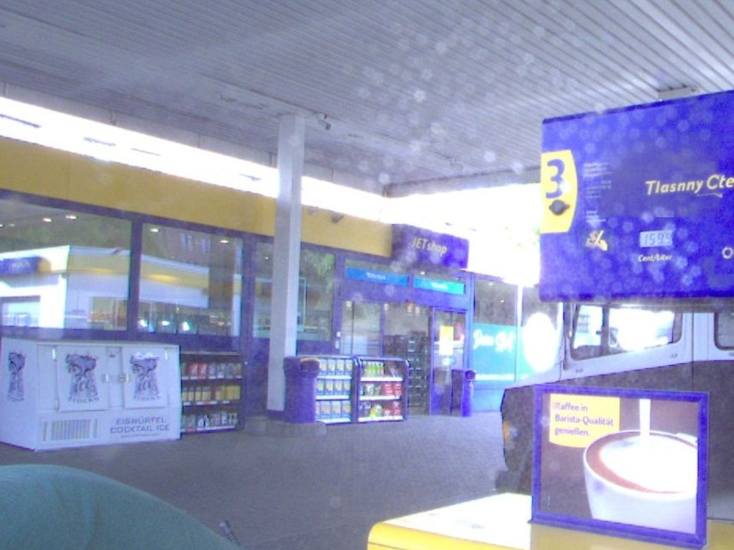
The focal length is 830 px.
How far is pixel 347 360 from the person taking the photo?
14270 millimetres

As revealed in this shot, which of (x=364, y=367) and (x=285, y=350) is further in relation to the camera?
(x=364, y=367)

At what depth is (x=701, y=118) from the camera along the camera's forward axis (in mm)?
1242

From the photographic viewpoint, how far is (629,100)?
1.38 meters

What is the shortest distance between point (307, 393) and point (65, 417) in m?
3.30

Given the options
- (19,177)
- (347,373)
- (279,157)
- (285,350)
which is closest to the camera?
(19,177)

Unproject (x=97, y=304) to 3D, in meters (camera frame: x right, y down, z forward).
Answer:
(-4.95, 0.58, 17.02)

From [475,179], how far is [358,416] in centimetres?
515

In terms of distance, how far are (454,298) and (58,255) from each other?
24.4ft

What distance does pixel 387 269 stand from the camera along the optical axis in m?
17.7

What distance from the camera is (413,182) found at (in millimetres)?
17439

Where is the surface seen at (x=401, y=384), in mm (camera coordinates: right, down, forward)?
(651, 1922, 15208)

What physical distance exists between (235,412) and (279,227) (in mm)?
2712

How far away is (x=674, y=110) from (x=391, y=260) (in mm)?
14529

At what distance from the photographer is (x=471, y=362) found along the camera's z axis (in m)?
17.4

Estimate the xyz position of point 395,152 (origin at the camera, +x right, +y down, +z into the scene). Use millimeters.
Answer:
(547, -2049, 14931)

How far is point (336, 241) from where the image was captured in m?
14.7

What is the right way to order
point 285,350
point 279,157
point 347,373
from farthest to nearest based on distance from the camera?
point 279,157 → point 347,373 → point 285,350

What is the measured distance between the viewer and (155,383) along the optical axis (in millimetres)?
11173

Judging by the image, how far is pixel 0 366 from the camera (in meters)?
10.8

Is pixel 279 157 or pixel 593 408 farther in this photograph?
pixel 279 157

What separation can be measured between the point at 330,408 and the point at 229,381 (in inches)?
71.0

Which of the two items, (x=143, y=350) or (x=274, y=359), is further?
(x=274, y=359)
